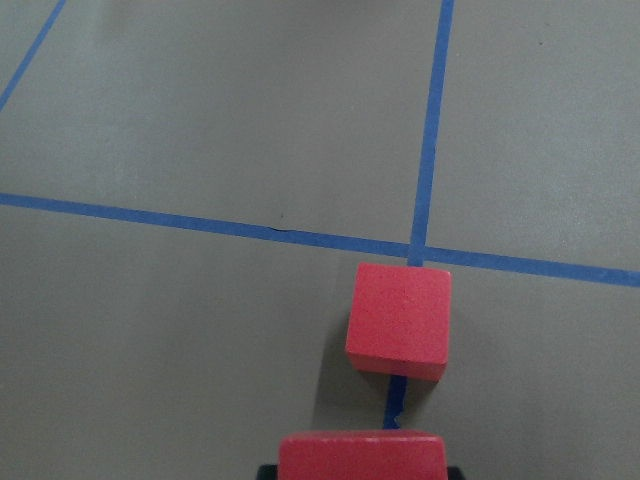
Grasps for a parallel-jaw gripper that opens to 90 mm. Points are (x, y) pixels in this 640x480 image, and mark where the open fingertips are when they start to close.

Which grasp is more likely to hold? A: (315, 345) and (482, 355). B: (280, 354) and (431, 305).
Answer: A

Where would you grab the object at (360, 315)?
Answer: [[336, 320], [465, 335]]

